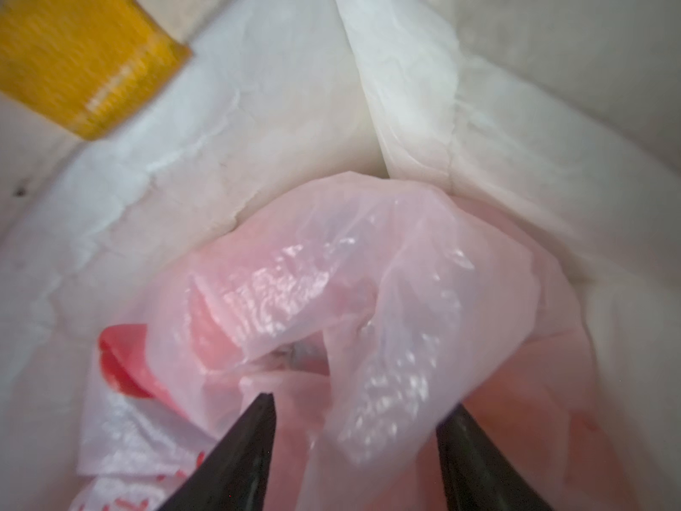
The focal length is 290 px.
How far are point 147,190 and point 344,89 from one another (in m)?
0.081

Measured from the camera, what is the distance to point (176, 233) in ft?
0.398

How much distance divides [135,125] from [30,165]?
28 mm

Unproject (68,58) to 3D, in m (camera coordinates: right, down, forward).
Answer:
(-0.066, -0.045, 0.072)

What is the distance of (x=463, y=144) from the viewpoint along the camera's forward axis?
9.2 cm

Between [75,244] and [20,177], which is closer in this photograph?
[20,177]

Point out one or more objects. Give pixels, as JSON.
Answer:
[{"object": "pink bag", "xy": [383, 288]}]

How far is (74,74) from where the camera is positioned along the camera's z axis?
0.244 ft

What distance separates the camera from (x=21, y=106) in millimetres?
76

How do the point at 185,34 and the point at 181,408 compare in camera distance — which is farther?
the point at 181,408

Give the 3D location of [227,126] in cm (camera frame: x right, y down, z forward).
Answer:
(-3.9, -4.3, 10.2)

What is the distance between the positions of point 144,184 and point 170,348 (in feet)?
0.181

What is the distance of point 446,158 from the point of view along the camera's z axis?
0.335 ft

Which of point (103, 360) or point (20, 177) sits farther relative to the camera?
point (103, 360)

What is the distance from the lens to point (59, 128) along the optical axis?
0.080 m

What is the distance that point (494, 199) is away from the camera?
0.306 feet

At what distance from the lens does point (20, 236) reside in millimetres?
94

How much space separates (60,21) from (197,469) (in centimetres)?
10.0
